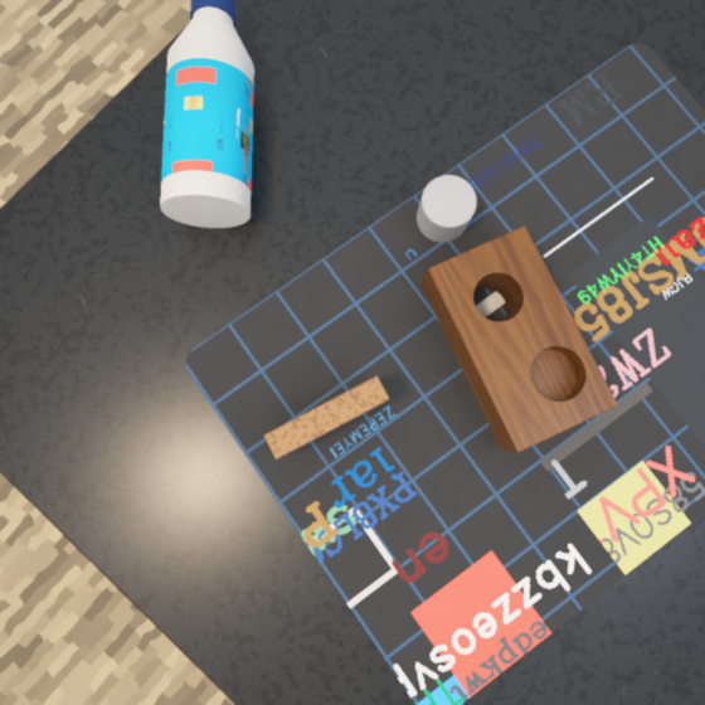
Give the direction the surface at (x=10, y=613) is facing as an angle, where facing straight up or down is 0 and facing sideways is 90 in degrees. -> 0
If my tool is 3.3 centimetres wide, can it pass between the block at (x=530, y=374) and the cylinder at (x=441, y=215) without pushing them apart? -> nope
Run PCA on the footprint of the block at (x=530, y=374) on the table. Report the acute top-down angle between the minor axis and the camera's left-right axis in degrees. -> 23
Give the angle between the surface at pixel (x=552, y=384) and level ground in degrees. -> 0
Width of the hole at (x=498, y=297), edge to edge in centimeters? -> 3.1
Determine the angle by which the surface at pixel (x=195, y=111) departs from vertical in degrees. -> 88
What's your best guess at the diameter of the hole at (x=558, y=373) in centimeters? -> 3.3
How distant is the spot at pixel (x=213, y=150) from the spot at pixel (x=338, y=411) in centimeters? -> 17.4
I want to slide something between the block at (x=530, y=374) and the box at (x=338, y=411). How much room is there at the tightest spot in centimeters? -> 5.6
